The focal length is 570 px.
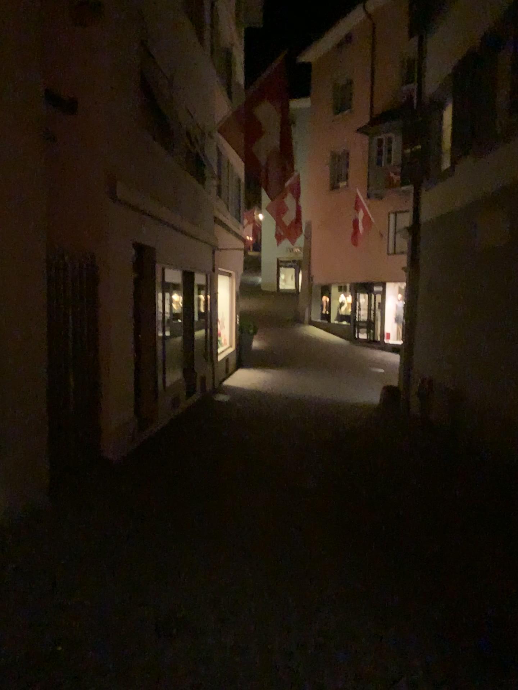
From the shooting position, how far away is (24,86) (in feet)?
13.9

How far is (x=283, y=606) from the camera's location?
10.3ft

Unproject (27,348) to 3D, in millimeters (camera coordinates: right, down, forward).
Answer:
(-1784, 79, 4426)

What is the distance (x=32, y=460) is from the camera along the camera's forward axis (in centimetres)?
451

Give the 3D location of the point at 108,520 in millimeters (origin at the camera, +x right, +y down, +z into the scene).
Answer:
(-1109, 1352, 4234)

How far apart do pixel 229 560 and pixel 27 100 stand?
360 centimetres

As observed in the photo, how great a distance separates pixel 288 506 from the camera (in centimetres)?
473

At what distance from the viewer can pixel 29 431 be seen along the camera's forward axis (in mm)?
4484

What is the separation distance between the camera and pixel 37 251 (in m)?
4.45

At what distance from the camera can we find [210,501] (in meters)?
4.77

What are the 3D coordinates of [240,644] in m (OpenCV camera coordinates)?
(-0.09, 1.49, 2.77)

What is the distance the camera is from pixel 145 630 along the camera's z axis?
287 cm

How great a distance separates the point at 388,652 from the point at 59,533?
2.34 m

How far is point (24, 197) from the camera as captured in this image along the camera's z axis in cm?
427

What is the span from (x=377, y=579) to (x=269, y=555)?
0.72m
